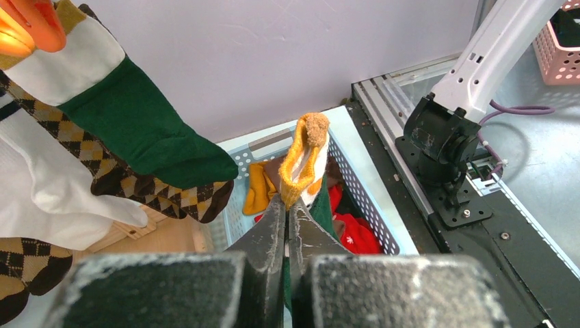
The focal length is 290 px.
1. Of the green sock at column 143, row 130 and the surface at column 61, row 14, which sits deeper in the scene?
the green sock at column 143, row 130
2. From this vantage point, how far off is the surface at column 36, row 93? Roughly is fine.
21 cm
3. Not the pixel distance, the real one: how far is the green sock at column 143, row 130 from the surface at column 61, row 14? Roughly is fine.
10 cm
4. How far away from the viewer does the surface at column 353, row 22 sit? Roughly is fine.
60 cm
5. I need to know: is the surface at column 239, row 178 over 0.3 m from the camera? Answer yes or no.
yes
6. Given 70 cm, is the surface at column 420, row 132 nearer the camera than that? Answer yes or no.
yes
